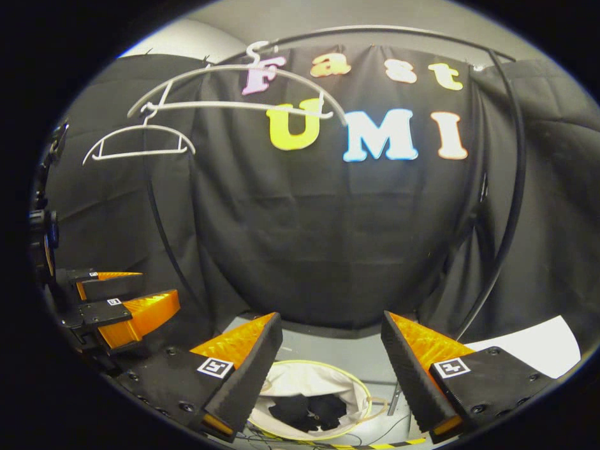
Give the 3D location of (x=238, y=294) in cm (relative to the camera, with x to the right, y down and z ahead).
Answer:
(-39.6, 48.0, 117.4)

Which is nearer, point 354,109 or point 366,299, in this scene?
point 354,109

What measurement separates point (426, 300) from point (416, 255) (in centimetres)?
44.4

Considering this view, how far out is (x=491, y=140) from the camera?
0.56 meters

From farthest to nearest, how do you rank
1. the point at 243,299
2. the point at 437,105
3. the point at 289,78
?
the point at 243,299 > the point at 289,78 > the point at 437,105

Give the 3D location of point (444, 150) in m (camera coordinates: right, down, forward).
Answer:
(0.654, -0.410, 0.722)

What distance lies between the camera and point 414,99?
2.342 ft

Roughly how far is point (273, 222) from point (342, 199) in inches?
13.77

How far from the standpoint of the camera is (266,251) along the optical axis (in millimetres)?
1019

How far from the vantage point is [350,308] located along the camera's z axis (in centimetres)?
101.1

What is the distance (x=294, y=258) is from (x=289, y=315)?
0.41 metres

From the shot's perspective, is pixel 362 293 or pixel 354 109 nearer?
pixel 354 109

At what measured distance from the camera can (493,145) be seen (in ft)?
1.80

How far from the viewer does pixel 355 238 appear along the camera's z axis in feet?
3.02

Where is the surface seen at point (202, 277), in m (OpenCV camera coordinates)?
(-0.563, 0.325, 1.031)

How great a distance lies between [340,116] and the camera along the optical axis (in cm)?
81.6

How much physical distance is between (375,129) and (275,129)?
489mm

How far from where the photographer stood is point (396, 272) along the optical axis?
3.012 feet

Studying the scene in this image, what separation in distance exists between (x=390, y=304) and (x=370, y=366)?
0.43 m

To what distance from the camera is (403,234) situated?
0.87 metres

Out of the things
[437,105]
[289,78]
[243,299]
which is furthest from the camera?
[243,299]

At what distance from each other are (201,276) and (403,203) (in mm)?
1132

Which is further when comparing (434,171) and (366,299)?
(366,299)
